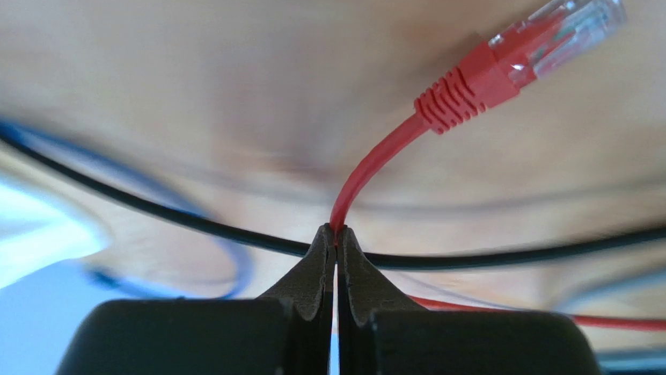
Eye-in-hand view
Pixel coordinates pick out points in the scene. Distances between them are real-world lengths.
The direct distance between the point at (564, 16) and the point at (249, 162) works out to five inches.
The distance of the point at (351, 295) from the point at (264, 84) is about three inches.
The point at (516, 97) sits four inches from the camera.
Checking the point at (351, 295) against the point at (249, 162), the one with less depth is the point at (351, 295).
